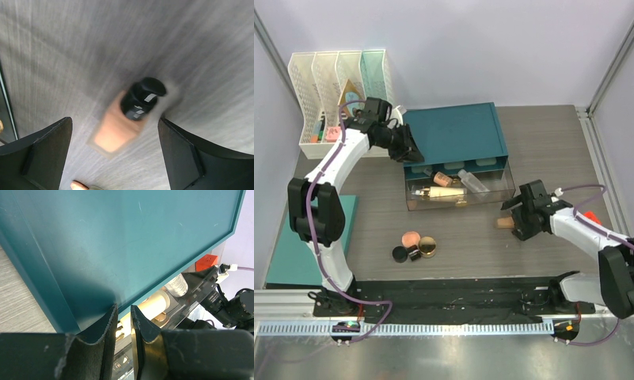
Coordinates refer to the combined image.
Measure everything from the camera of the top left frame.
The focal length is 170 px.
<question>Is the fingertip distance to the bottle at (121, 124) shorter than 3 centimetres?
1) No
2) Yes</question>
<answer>2</answer>
